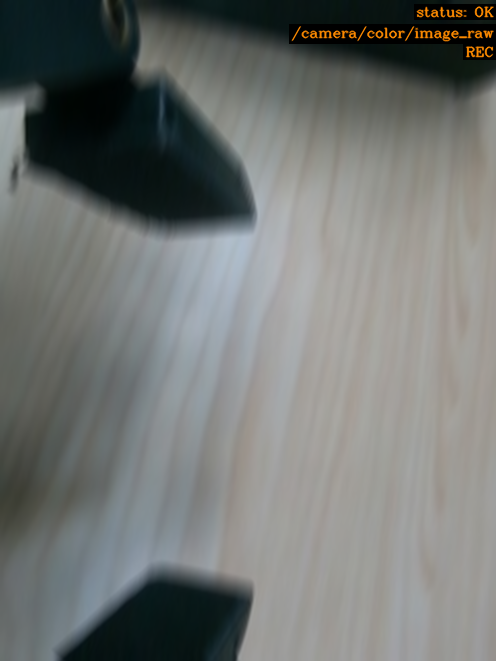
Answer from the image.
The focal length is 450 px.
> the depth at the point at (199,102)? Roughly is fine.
0.15 metres.
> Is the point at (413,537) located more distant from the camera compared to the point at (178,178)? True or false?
True.
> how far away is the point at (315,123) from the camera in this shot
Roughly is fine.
0.18 metres.
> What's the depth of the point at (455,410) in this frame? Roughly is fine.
0.21 metres.
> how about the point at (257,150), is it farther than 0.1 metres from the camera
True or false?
True.
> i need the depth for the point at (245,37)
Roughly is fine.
0.17 metres.
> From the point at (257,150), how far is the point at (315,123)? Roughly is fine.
0.03 metres.
